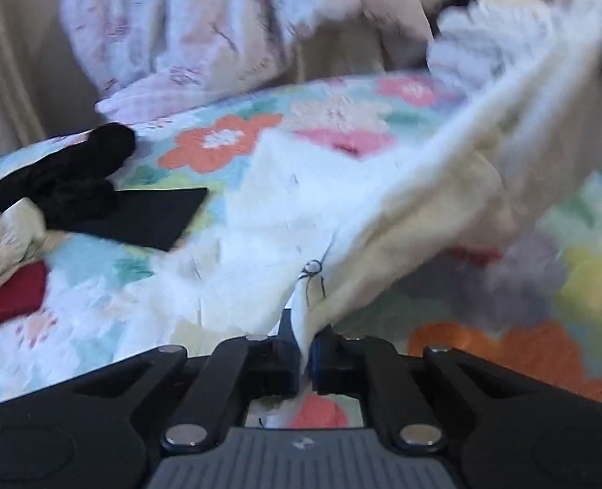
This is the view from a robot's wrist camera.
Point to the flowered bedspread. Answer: (563, 281)
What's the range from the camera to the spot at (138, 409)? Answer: 6.8cm
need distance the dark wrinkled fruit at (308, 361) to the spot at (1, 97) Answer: This photo doesn't show any dark wrinkled fruit.
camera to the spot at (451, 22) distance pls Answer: 60.0cm
